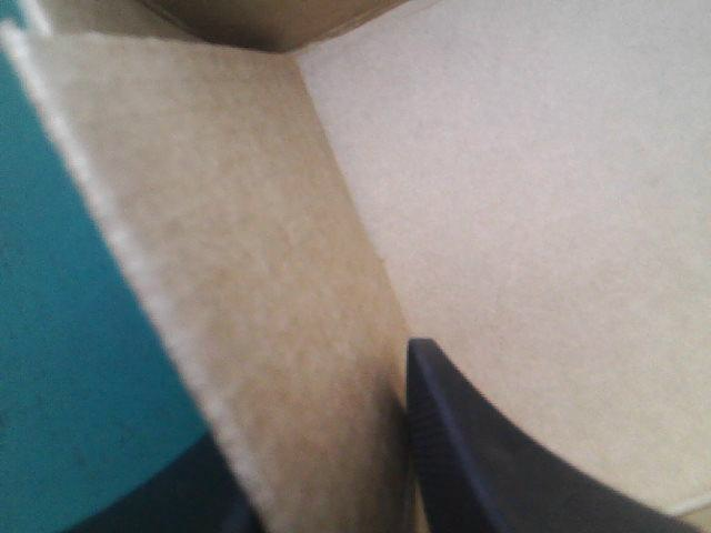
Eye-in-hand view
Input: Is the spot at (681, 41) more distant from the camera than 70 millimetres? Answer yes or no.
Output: yes
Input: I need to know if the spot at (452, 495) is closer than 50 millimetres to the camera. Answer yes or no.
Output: no
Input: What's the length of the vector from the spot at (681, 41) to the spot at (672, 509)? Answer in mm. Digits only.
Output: 137
